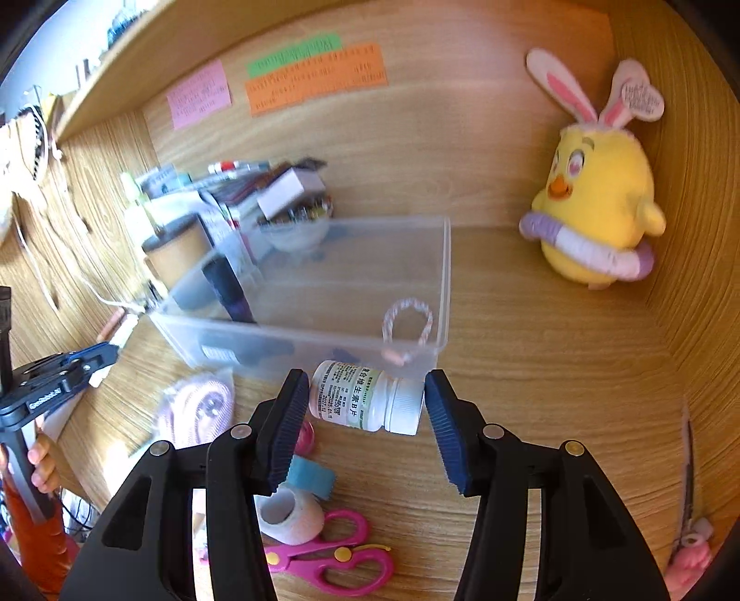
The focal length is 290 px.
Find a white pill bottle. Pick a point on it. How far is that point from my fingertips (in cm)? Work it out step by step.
Where the fingertips would meet: pixel (367, 386), depth: about 12.9 cm
White pill bottle: pixel (350, 395), depth: about 11.5 cm
Ahead = object depth - fingertip depth = 11.5 - 12.9 = -1.4 cm
Right of the fingertips: about -0.7 cm
Down from the fingertips: about 0.0 cm
Total distance = sqrt(ahead^2 + right^2 + down^2) = sqrt((-1.4)^2 + (-0.7)^2 + 0.0^2) = 1.6 cm
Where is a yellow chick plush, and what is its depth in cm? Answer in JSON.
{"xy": [589, 220], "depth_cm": 18.8}
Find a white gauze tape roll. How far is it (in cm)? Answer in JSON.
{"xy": [291, 516], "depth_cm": 12.2}
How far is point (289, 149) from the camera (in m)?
0.37
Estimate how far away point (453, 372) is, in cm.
21.5
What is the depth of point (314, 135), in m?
0.35
